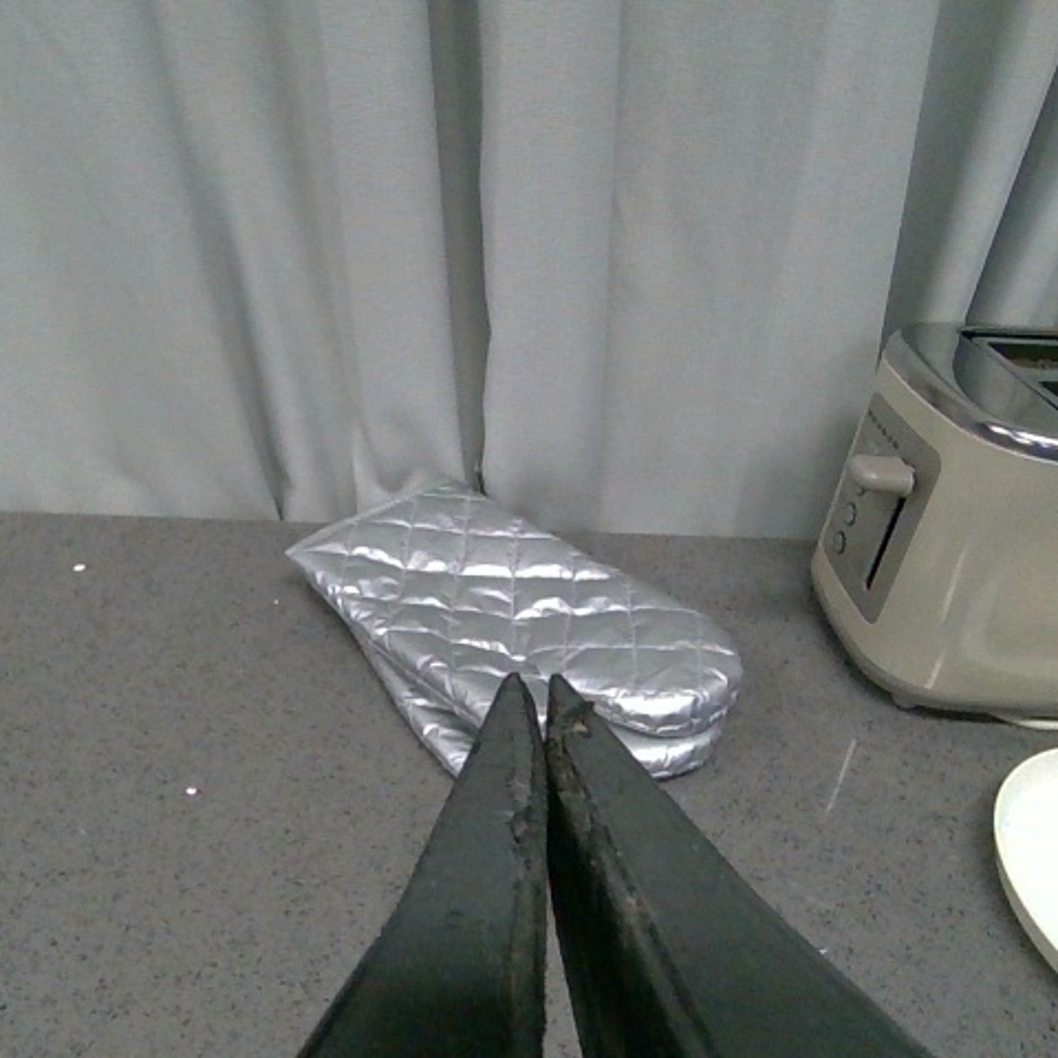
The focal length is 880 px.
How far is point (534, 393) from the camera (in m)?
0.593
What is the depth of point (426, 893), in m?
0.066
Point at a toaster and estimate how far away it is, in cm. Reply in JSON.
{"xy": [979, 545], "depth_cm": 44.4}
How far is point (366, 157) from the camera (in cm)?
51.4
